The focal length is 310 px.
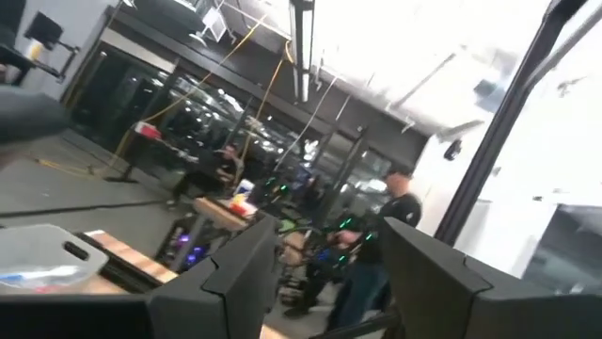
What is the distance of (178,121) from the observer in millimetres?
4646

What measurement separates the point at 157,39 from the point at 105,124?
5.121 feet

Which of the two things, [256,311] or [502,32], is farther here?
[502,32]

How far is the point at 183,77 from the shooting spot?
4695 millimetres

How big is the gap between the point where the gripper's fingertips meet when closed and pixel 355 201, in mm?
4312

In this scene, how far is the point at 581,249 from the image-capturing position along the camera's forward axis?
339.7 cm

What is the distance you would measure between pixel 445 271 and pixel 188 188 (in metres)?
4.832

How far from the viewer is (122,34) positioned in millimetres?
4737

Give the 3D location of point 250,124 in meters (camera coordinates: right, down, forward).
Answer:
(-0.792, -0.721, 4.605)

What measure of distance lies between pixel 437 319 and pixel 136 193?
4799 millimetres

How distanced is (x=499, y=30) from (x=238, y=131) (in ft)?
11.282

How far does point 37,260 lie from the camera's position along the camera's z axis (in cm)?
55.3

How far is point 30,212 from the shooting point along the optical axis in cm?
243.3

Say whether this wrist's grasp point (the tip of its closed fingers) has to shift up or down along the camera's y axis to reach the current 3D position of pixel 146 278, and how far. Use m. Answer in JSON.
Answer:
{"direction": "down", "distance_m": 0.229}

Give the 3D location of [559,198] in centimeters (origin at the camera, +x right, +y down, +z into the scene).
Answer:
(255.6, 25.6, 300.5)

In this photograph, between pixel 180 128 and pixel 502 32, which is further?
pixel 180 128

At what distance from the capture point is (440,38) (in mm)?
2515

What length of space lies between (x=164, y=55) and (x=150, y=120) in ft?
3.436

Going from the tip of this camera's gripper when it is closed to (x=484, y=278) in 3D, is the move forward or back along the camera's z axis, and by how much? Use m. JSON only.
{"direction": "back", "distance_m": 0.046}

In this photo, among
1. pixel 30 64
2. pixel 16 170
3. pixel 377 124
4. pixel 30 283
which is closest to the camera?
pixel 30 283

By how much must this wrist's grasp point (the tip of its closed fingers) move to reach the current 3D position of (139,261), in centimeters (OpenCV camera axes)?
(-43.7, 21.2, 68.0)

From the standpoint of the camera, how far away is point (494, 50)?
2.378m

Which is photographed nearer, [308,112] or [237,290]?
[237,290]

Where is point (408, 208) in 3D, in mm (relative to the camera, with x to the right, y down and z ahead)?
(705, 240, 2032)

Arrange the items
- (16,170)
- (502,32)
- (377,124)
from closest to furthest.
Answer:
(502,32)
(16,170)
(377,124)

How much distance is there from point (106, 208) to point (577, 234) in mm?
5216

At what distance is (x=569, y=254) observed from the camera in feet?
11.149
